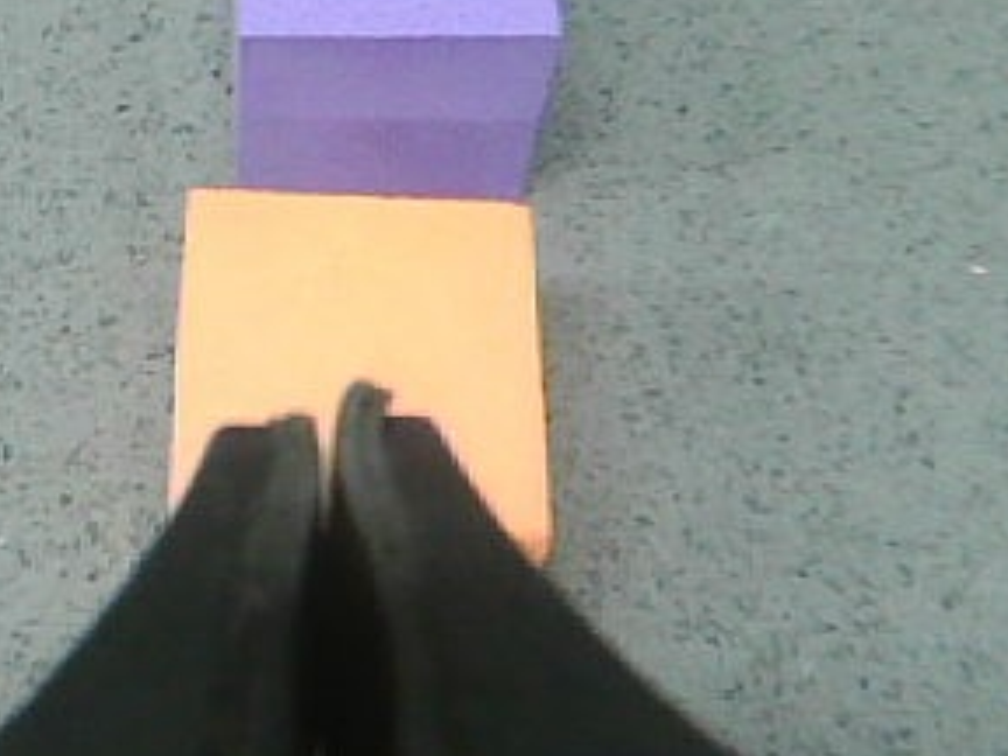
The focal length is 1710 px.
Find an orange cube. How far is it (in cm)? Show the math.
Pixel: (306, 292)
Edge pixels: (176, 360), (539, 381)
Span in pixels = √((539 − 176)² + (381 − 360)²) = 364 px
Actual span ≈ 5.9 cm
Depth = focal length × actual span / span in pixels = 1710 × 5.9 / 364 = 27.7 cm
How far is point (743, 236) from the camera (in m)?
0.37
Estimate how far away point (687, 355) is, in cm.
35.0
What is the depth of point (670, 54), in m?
0.40
